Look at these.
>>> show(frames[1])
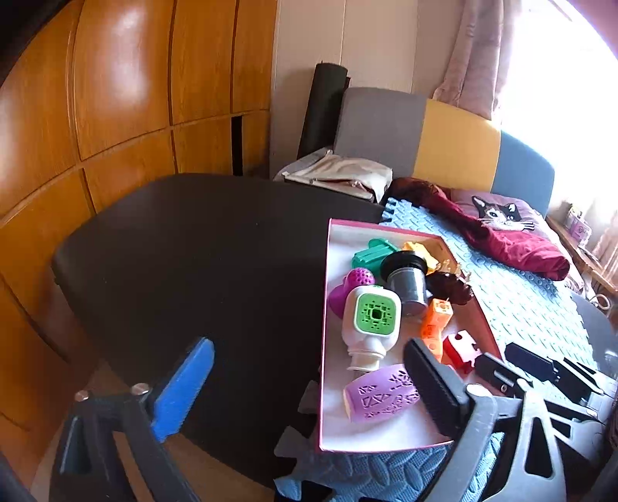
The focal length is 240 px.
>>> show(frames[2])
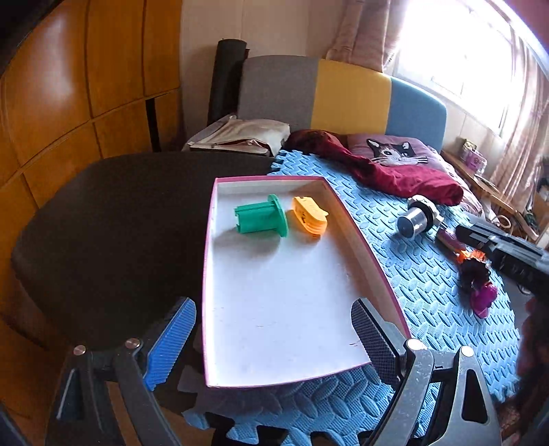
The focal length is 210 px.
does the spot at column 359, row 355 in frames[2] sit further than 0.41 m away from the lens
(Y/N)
N.
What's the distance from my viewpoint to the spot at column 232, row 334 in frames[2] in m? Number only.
0.182
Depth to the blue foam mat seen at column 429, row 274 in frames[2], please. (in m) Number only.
0.250
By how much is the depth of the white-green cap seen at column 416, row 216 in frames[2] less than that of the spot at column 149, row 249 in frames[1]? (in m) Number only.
0.073
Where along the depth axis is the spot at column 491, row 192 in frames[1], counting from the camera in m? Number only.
0.766
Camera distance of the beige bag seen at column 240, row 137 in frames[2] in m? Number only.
0.616
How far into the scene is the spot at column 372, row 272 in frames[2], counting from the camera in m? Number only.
0.227
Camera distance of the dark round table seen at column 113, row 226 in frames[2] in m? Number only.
0.306
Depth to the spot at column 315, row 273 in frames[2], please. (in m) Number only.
0.239
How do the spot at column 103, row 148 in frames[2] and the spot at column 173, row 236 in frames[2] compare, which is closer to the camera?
spot at column 173, row 236 in frames[2]
